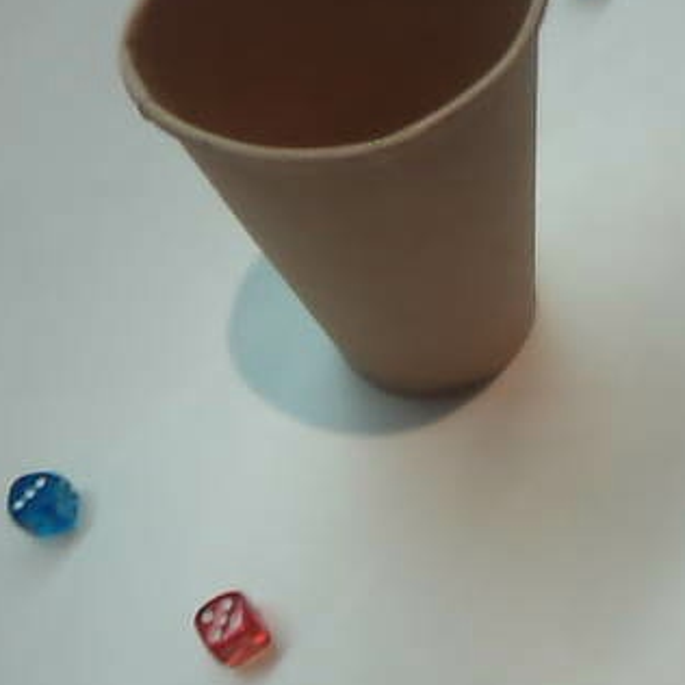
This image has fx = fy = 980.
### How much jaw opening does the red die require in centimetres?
From the image, the width of the red die is estimated at 1.3 cm.

